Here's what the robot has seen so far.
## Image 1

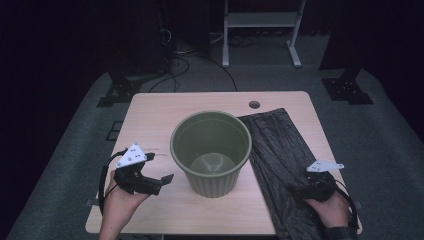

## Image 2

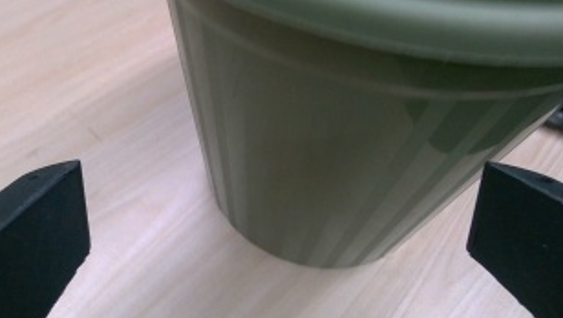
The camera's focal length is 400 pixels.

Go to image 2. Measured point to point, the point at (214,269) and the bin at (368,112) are 16.6 cm apart.
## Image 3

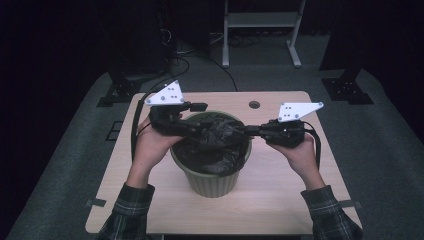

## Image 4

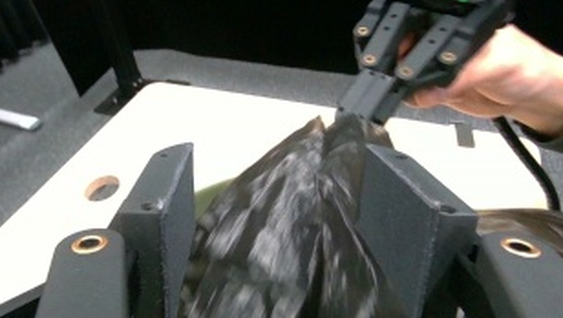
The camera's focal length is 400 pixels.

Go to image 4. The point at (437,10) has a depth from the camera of 23.2 cm.
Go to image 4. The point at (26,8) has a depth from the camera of 222.3 cm.
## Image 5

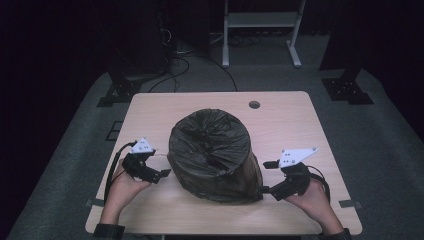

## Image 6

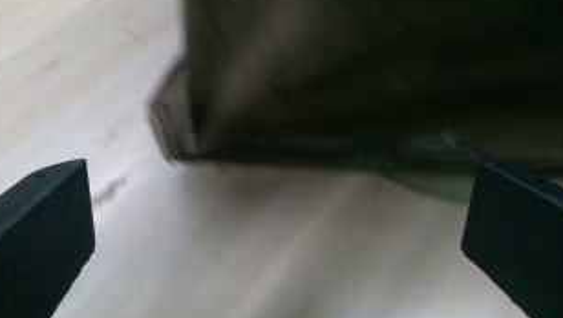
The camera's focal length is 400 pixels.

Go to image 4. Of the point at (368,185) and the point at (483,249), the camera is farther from the point at (368,185).
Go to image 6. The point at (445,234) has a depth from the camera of 18.3 cm.
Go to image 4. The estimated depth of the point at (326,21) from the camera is 138.6 cm.
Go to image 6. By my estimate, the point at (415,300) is 16.9 cm from the camera.
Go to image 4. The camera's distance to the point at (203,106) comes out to 63.4 cm.
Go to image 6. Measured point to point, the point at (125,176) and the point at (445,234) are 14.7 cm apart.
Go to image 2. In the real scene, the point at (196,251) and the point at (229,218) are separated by 3.0 cm, point to point.
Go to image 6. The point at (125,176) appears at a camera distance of 17.9 cm.
